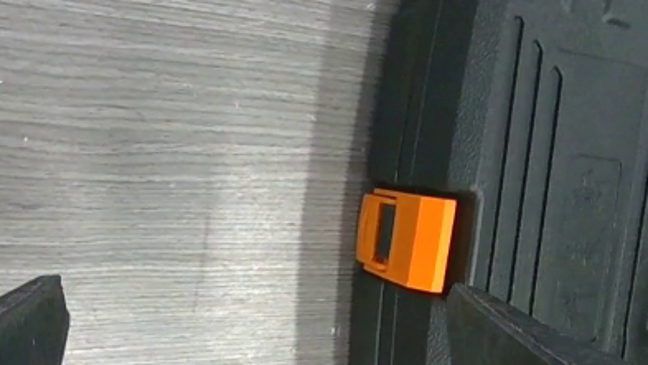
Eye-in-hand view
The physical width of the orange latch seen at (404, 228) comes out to 3.5 cm.
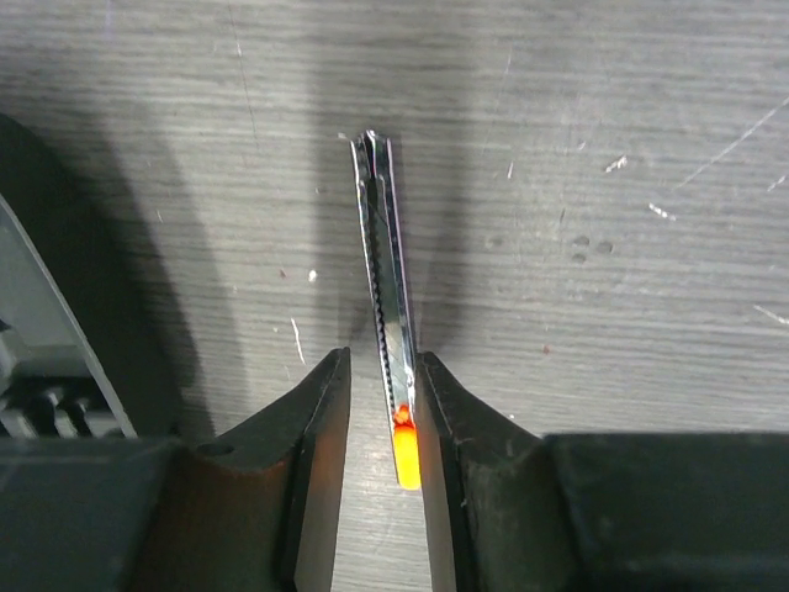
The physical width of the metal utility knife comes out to 1.0 cm.
